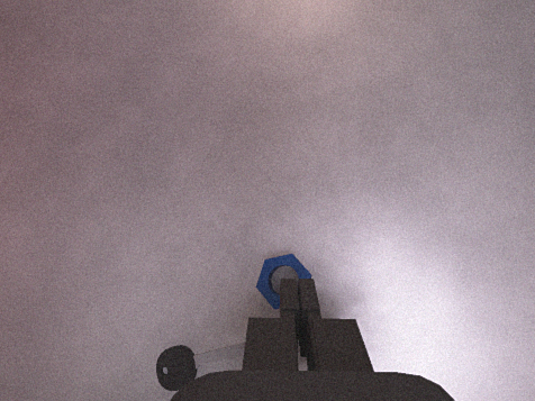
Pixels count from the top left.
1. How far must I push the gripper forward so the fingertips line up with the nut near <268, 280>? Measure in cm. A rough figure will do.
About 4 cm
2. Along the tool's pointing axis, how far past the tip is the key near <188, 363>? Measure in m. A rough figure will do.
About 0.03 m
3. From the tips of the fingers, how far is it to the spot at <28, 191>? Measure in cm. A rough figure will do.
About 19 cm
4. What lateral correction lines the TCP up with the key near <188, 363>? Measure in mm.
Left 56 mm
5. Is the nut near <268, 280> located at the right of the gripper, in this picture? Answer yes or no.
No
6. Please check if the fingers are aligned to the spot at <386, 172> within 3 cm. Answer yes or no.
No
